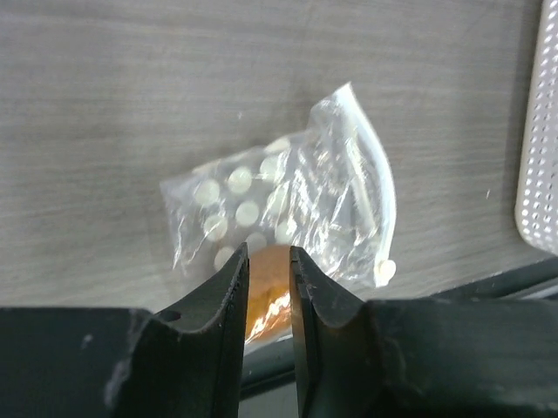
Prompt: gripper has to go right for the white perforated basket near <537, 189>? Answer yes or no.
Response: Yes

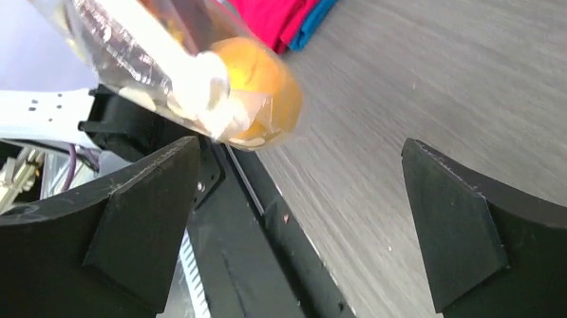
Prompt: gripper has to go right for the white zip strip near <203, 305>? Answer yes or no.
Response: No

